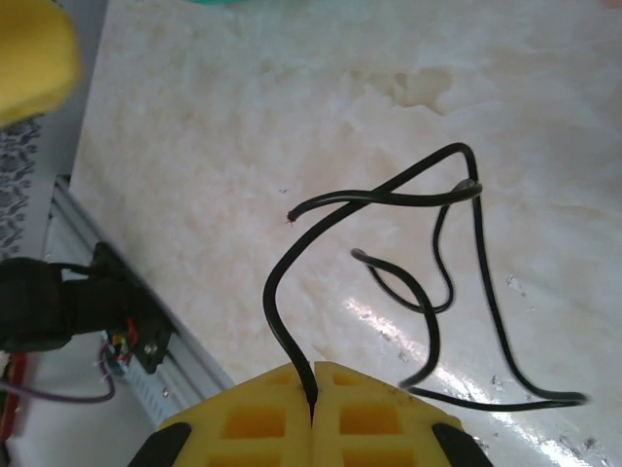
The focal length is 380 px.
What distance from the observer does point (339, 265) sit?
27.2 cm

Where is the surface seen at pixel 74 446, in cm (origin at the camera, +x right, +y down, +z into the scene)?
(-35.7, 31.4, 57.0)

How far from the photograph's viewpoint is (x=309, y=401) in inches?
2.82

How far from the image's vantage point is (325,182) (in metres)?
0.282

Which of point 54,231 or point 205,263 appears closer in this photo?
point 205,263

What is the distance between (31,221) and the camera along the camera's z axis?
642 mm

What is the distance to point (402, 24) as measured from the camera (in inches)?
9.63

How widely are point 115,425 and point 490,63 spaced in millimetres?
562

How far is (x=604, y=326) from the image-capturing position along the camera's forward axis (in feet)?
0.580

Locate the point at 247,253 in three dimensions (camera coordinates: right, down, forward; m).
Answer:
(-0.056, 0.014, 0.333)

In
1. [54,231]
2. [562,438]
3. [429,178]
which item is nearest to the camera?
[562,438]

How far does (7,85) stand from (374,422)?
0.112 metres

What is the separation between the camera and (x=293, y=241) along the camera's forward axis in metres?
0.300

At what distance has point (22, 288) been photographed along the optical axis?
35.7 cm

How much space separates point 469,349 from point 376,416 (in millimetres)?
165

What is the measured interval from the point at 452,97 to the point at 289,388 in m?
0.205

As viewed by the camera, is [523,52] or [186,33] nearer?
[523,52]

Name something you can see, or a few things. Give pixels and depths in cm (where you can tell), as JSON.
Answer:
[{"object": "black cable", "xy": [436, 254]}, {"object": "tabletop", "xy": [243, 117], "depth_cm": 34.1}]
